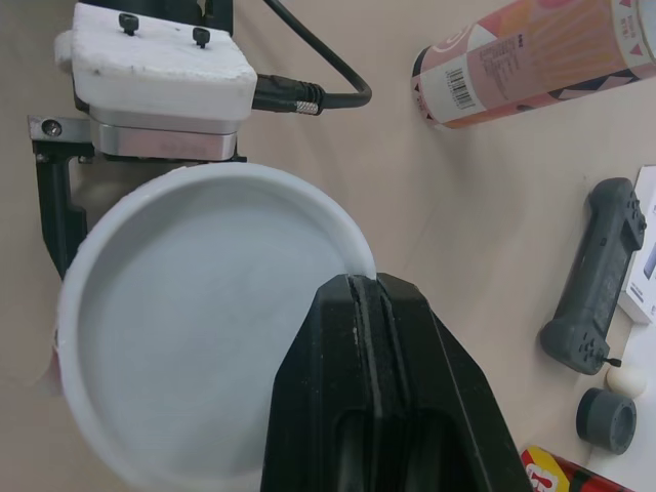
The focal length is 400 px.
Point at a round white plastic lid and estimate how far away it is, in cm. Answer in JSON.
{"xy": [192, 284], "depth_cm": 9.1}
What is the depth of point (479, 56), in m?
0.252
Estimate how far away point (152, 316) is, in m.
0.086
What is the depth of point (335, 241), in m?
0.101
